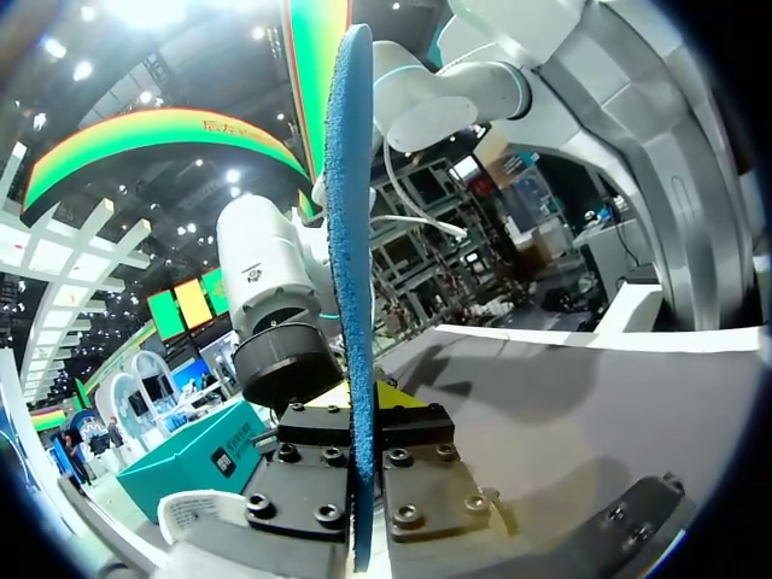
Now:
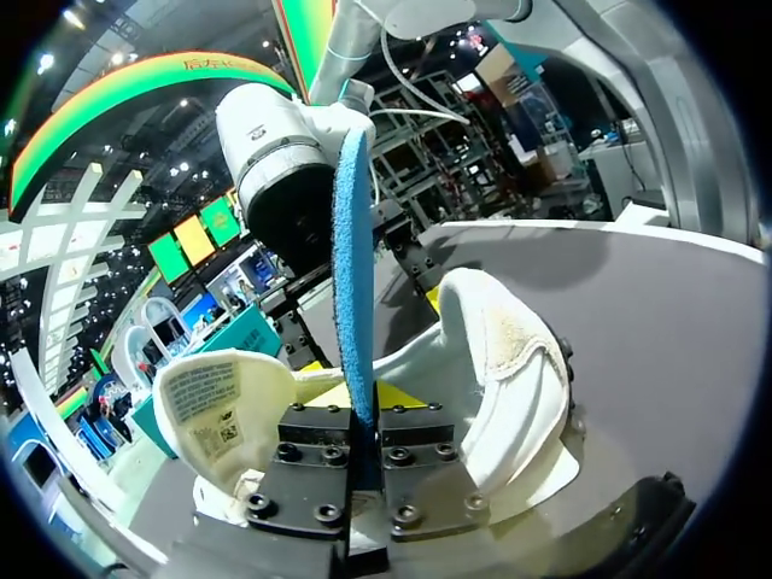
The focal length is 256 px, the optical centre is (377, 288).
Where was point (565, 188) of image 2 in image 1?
[560, 269]
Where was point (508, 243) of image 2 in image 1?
[500, 361]
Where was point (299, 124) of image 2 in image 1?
[296, 263]
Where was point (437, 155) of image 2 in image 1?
[435, 246]
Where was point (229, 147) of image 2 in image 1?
[225, 278]
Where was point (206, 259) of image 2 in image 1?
[203, 325]
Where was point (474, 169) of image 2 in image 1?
[472, 257]
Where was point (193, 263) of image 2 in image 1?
[189, 326]
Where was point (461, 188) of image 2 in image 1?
[458, 279]
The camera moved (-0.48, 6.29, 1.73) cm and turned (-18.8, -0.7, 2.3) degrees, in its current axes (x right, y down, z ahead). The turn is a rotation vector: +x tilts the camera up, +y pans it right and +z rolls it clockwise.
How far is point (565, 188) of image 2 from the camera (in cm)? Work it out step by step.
In image 1: (560, 269)
Lens distortion: too large to triangulate
Depth by eye ≈ 196.7 cm
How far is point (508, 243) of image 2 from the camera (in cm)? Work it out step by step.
In image 1: (500, 361)
Lens distortion: too large to triangulate
Depth by eye ≈ 39.0 cm
